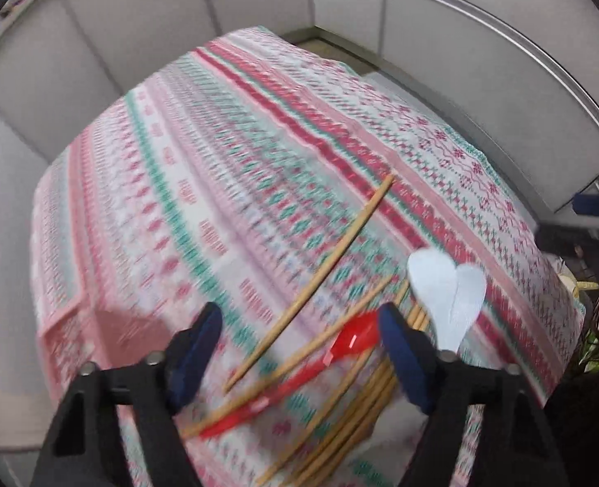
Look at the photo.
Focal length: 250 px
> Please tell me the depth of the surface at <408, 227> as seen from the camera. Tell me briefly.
It's 22.7 centimetres away.
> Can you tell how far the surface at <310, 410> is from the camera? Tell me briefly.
It's 17.7 centimetres away.
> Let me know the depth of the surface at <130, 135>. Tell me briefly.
32.2 centimetres, roughly.
